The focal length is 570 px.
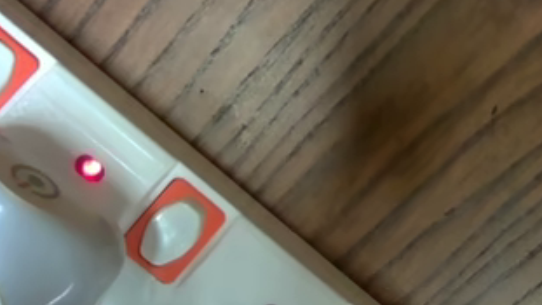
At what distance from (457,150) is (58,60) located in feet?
0.333

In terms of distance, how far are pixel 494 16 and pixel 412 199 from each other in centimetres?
5.2

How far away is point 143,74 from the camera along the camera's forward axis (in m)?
0.157

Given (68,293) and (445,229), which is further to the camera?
(445,229)

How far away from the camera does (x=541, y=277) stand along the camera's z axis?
14.9 cm

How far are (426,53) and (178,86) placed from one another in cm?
6.5

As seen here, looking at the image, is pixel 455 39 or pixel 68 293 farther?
pixel 455 39

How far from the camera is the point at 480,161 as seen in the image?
14.8cm

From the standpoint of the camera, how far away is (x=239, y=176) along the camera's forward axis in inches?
6.17

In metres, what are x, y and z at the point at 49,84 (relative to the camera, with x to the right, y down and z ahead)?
(-0.050, -0.015, 0.139)

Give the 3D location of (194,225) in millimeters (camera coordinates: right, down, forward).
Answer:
(-18, 18, 137)

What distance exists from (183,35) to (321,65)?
3.6 centimetres

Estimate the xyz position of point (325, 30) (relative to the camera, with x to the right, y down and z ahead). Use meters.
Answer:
(0.014, -0.031, 0.149)

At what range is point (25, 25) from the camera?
14.5cm

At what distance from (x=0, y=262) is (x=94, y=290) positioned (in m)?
0.019

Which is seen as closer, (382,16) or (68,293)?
(68,293)

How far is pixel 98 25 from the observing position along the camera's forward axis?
0.156 metres

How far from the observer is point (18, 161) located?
0.383 feet

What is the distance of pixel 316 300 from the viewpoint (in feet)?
0.449

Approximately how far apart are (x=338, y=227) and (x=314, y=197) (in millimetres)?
11

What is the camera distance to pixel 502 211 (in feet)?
0.487
